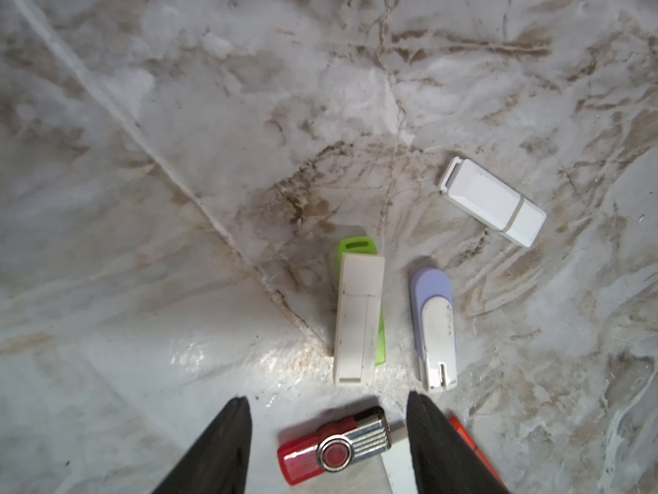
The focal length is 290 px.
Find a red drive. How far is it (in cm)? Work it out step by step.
Pixel: (350, 439)
Edge pixels: (279, 466), (388, 428)
Size in the image = √((388 − 279)² + (466 − 428)²) = 115 px
Real size ≈ 5.4 cm
Distance = focal length × real size ÷ size in the image = 290 × 5.4 ÷ 115 = 13.6 cm
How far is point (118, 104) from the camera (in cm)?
11.5
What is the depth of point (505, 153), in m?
0.141
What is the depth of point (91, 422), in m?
0.129
